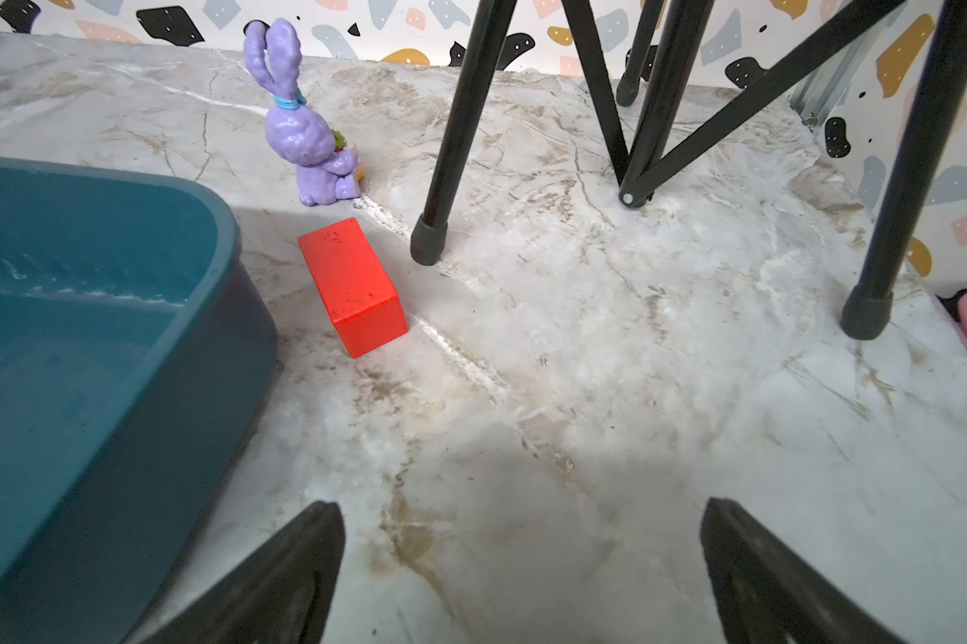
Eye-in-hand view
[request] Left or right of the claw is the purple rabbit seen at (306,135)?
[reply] left
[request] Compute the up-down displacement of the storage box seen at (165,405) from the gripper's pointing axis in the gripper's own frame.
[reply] up 1.5 centimetres
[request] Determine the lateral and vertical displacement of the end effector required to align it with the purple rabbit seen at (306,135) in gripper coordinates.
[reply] left 12.0 centimetres; up 7.1 centimetres
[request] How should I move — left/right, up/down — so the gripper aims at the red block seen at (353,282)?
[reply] left 7.8 centimetres; up 1.9 centimetres
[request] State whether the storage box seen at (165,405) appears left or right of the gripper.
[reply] left
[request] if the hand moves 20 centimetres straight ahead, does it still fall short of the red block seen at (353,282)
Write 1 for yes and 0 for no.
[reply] 0
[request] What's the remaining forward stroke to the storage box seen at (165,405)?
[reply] ~2.1 centimetres
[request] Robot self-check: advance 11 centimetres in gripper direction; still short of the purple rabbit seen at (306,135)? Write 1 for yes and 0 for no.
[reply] 1
